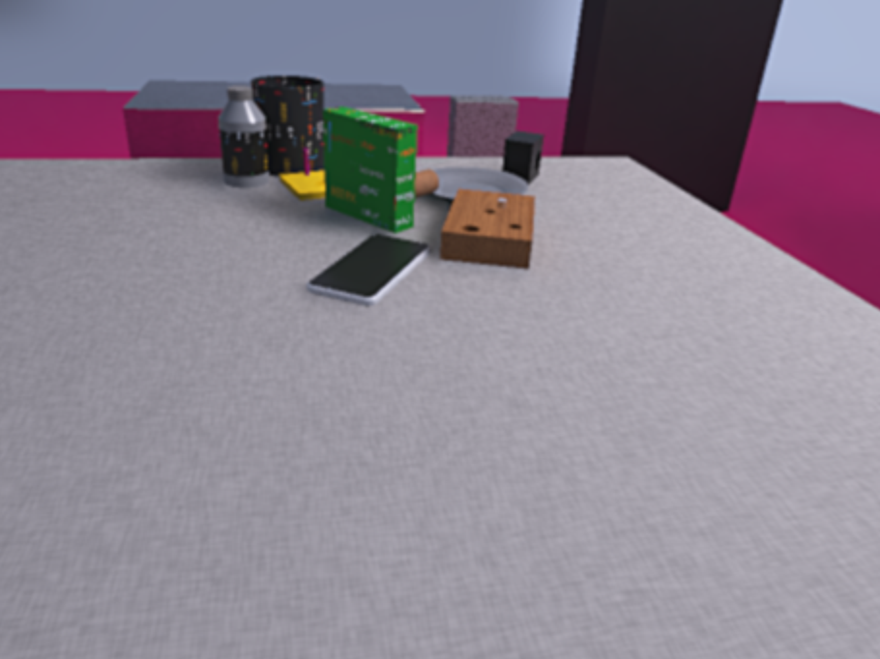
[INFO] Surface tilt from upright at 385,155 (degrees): 0
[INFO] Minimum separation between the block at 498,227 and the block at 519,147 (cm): 15
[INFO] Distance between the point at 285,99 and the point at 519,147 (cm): 32
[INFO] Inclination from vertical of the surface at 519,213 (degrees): 90
